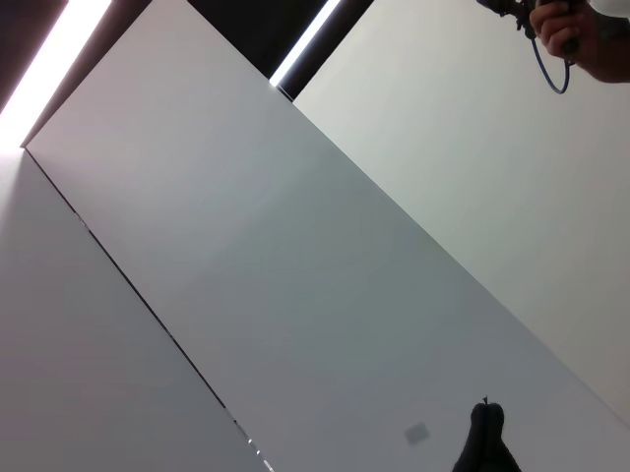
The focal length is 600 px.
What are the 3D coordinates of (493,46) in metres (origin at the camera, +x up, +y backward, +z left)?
(0.602, -1.893, -0.579)

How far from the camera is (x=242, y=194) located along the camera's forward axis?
0.817 meters

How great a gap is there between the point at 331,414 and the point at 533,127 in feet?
4.171

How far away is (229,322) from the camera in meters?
0.800

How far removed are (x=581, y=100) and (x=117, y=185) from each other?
1.336m

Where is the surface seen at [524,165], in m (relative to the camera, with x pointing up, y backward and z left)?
(0.207, -1.708, -0.610)

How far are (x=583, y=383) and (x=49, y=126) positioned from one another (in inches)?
32.20

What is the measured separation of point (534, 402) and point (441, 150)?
4.265ft

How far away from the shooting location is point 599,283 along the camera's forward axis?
5.118ft

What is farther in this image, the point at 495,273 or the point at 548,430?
the point at 495,273

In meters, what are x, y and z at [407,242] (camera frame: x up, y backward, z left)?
(-0.005, -0.740, -0.122)

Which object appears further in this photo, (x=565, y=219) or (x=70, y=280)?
(x=565, y=219)

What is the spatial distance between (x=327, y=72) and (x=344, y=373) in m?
1.828

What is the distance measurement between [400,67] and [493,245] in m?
0.771

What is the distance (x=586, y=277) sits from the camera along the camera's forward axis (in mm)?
1576

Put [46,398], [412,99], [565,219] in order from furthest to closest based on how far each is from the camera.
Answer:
[412,99] → [565,219] → [46,398]

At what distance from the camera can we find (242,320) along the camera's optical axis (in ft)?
2.607

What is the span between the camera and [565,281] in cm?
159.7

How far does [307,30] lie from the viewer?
263.5 cm

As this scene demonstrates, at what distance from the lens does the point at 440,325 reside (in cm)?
71.5

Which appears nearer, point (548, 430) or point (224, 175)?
point (548, 430)

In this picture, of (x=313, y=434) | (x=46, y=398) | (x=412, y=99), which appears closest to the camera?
(x=46, y=398)

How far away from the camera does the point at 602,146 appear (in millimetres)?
1619
